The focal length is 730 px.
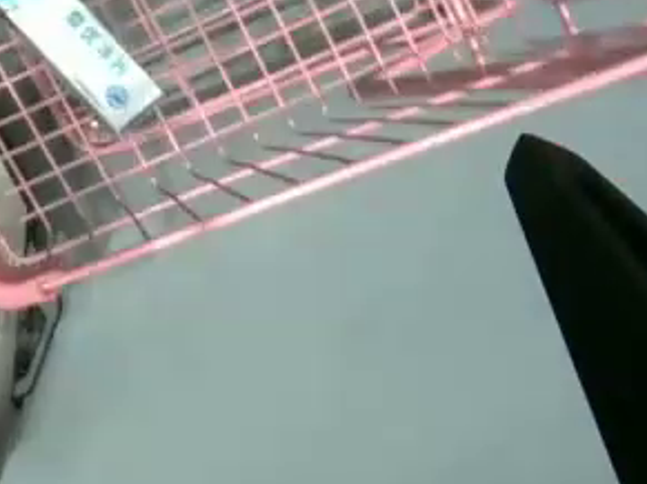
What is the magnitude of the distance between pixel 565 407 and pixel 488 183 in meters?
0.397

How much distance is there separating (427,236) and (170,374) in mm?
425

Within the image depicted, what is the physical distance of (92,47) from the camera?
40.7 cm

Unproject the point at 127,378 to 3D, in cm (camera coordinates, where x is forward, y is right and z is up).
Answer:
(106.5, -28.8, -20.4)

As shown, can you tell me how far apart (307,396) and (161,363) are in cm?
23.1

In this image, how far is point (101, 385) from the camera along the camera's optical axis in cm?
105.9

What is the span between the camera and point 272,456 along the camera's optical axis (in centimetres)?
117.0

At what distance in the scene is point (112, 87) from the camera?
41.1 cm

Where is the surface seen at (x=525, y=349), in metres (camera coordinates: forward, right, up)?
(1.214, 0.294, -0.161)

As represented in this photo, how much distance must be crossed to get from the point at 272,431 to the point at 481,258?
406mm

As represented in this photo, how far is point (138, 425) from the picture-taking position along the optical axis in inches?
43.11

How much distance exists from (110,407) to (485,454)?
0.598 metres

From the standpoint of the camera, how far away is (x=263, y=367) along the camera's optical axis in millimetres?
1113

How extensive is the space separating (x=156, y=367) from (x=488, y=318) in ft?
1.635

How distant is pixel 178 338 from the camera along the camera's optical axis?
106.6 centimetres

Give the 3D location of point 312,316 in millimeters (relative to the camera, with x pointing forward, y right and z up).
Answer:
(1106, -21, -109)

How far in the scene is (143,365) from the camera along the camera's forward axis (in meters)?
1.065

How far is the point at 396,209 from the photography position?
3.569ft
